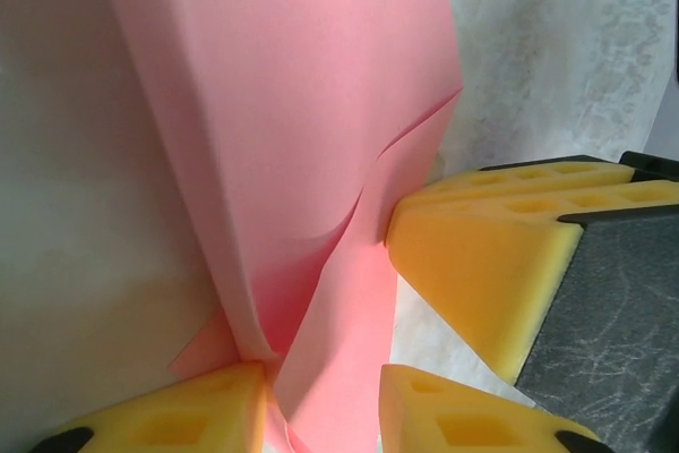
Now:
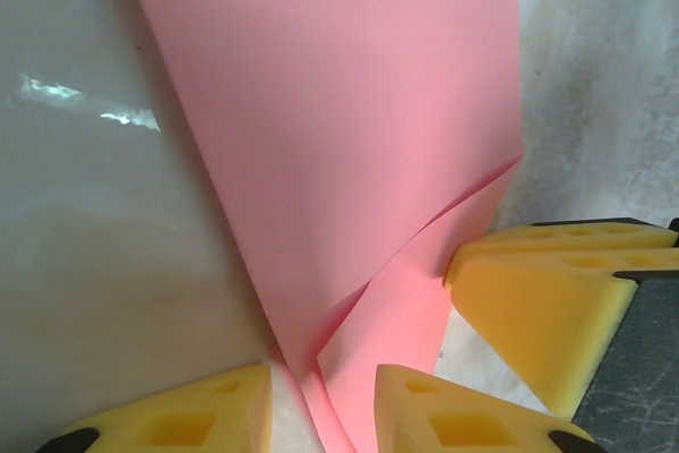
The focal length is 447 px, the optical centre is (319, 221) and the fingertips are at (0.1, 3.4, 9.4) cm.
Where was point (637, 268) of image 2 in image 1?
[584, 210]
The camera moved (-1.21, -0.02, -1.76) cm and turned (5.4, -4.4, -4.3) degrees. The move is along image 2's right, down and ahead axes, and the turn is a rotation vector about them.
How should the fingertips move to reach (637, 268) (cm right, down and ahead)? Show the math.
Match in image 1: (584, 210)
Lens distortion: too large to triangulate
Estimated depth ≈ 8.8 cm
Right of the camera = (x − centre x) × depth ÷ focal length = (637 − 319) × 8.8 ÷ 447 = 6.3 cm
Down from the camera = (y − centre y) × depth ÷ focal length = (268 − 221) × 8.8 ÷ 447 = 0.9 cm
From the fingertips = (right, down, depth) − fingertips = (6.3, 0.9, 8.8) − (0.1, 3.4, 9.4) = (6.2, -2.5, -0.6) cm
Is that point where the fingertips would close? no
